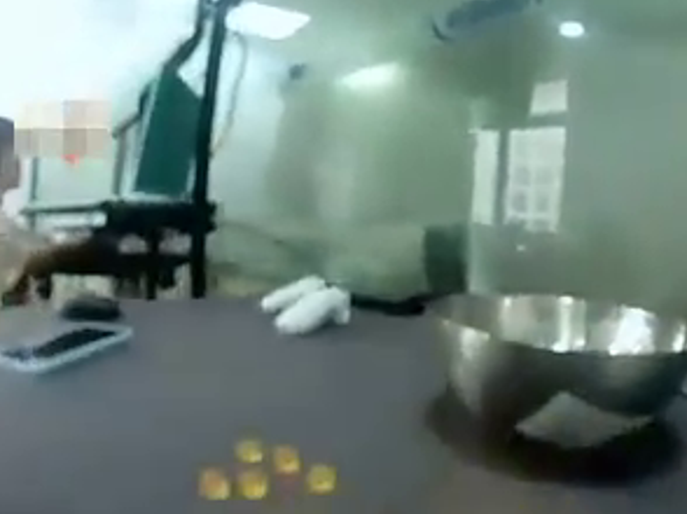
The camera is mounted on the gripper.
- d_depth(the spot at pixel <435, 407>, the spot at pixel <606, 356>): 15cm
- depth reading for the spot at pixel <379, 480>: 26cm
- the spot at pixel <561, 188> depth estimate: 66cm
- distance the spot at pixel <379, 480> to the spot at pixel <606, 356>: 15cm
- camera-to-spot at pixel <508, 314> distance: 40cm
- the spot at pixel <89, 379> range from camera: 39cm
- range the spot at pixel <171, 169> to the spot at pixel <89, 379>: 64cm
